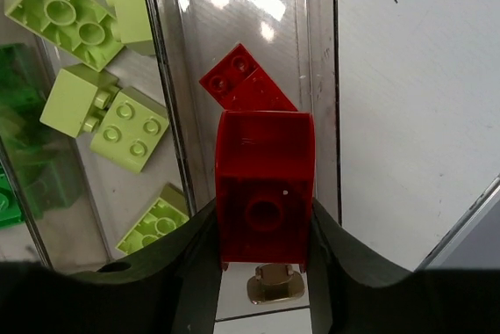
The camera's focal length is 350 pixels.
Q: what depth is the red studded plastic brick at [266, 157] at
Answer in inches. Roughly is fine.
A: 5 inches
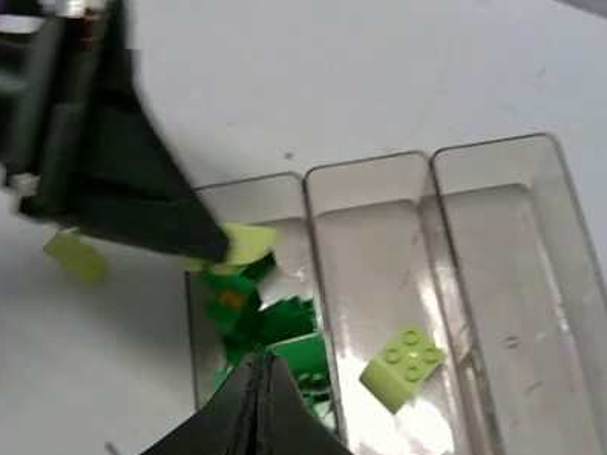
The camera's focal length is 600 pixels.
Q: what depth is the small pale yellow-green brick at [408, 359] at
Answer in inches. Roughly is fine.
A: 14 inches
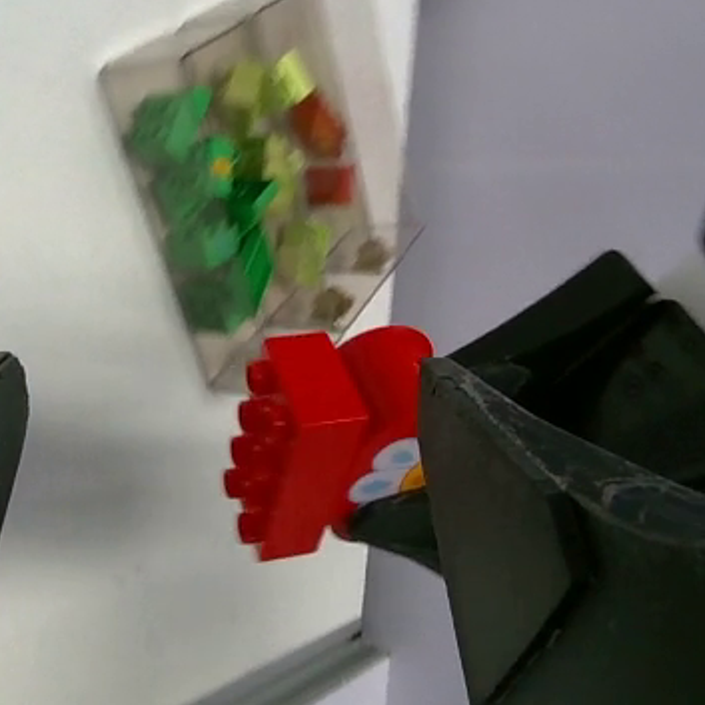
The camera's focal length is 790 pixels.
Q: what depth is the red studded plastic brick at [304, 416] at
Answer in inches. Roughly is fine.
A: 8 inches
